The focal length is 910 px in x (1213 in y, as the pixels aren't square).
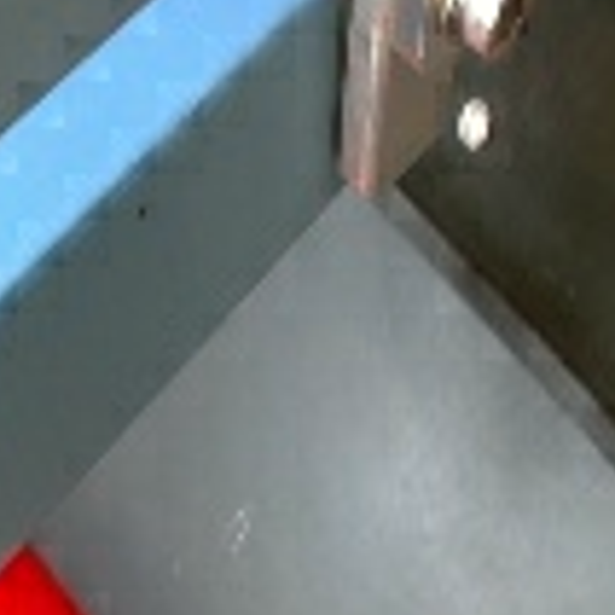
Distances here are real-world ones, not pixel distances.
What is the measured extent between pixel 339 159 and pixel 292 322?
0.580 ft

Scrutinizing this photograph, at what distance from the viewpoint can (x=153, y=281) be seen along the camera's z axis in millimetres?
124

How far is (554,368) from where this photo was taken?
22.9 centimetres

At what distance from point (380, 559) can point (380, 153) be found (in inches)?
7.14

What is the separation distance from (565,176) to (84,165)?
20.2 cm

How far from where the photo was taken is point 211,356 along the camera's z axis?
0.334m

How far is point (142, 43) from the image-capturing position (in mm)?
121

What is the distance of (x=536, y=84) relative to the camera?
28.8 cm

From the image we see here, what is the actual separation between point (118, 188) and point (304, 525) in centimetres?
21.6

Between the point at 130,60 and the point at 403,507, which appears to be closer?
the point at 130,60

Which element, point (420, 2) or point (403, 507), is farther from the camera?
point (403, 507)

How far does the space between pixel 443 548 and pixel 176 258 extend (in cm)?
19.2

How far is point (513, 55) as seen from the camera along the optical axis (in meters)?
0.292

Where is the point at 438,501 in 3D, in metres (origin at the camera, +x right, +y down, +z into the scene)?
(0.042, 0.047, 0.298)

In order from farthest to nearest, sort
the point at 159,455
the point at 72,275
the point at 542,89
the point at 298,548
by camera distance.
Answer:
the point at 159,455
the point at 298,548
the point at 542,89
the point at 72,275

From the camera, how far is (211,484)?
330mm

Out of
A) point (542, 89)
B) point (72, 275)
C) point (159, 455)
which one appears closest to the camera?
point (72, 275)

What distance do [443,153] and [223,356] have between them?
0.319 feet

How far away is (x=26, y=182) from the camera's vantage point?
11.1 cm

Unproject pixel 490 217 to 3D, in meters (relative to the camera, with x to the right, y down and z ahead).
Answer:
(0.058, -0.022, 0.290)

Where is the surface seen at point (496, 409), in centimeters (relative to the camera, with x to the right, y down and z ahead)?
(6.0, 2.4, 29.3)

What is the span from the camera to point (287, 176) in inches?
5.53

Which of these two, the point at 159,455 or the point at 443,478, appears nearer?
the point at 443,478
